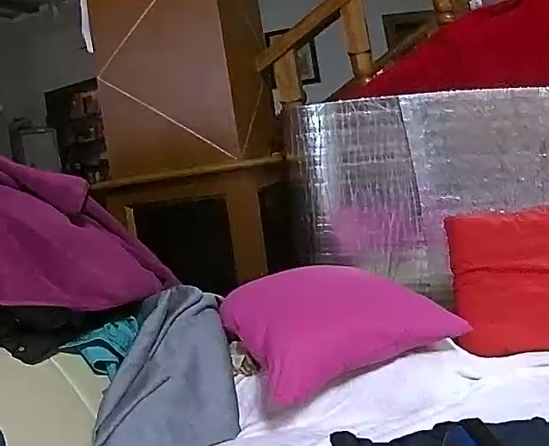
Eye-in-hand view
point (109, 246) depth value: 0.93 metres
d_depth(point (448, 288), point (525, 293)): 0.22 metres
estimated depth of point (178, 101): 1.21 metres
